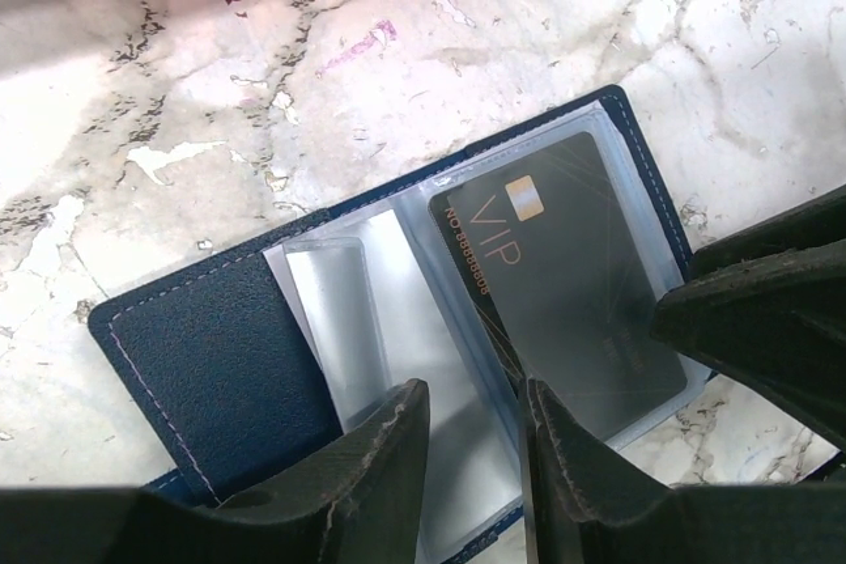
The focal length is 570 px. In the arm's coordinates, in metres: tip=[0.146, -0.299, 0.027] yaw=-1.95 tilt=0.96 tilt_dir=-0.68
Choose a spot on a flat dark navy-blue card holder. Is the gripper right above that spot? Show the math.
Flat dark navy-blue card holder: at (219, 353)
Spot straight below the gripper: (464, 389)
Gap right in the image ≈ -0.061 m
Gap up in the image ≈ 0.011 m
Image right, in the arm's axes = (cos(yaw), sin(yaw)) = (cos(-1.95), sin(-1.95)) = (-0.370, -0.929)
Image up, in the arm's axes = (-sin(yaw), cos(yaw)) = (0.929, -0.370)
Move = gap right * image right + gap up * image up = -0.061 * (-0.370, -0.929) + 0.011 * (0.929, -0.370) = (0.033, 0.053) m
Goal = tip + move = (0.146, -0.299) + (0.033, 0.053) = (0.179, -0.246) m
Distance to move = sqrt(0.033^2 + 0.053^2) = 0.062 m
Lined up (within 0.02 m)? 0.062 >= 0.02, so no
